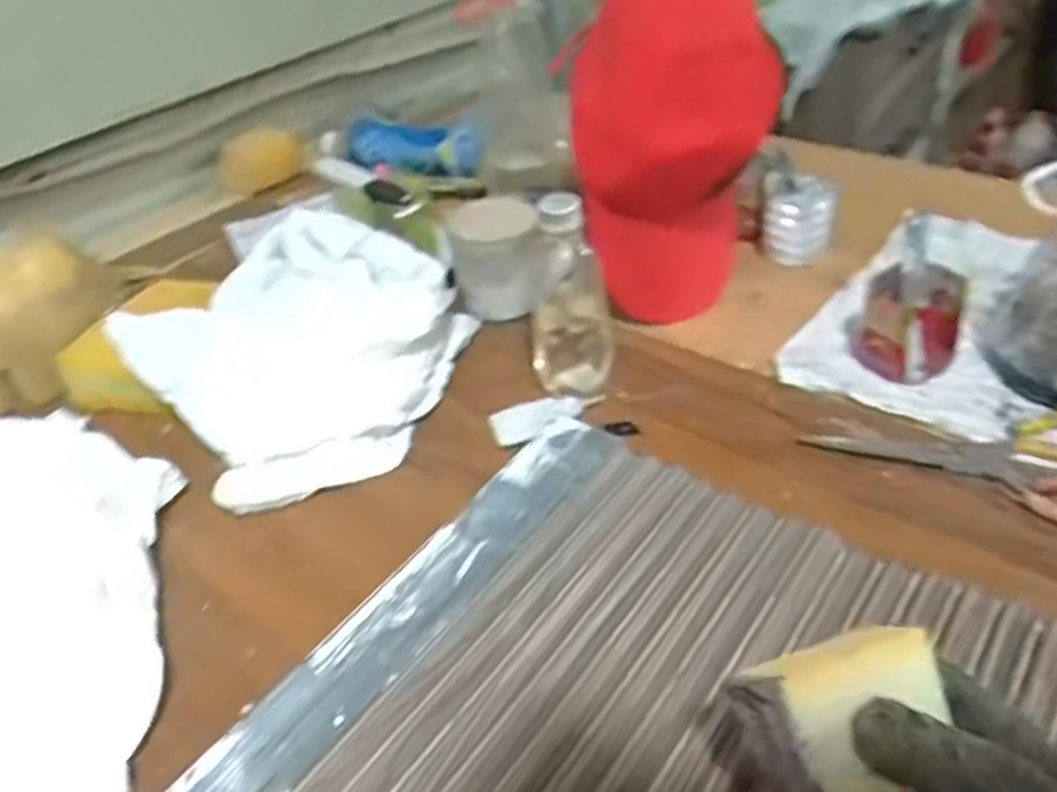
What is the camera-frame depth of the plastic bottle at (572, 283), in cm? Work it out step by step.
Opposite edges: (572, 192), (572, 395)
Real size across the view ≈ 15.9 cm
Size in the image = 395 - 192 = 203 px
Focal length ≈ 850 px
Depth = focal length × real size / size in the image = 850 × 15.9 / 203 = 66.6 cm
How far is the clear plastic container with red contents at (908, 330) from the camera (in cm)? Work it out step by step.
Opposite edges: (900, 263), (900, 383)
Real size across the view ≈ 9.6 cm
Size in the image = 383 - 263 = 120 px
Depth = focal length × real size / size in the image = 850 × 9.6 / 120 = 68.0 cm
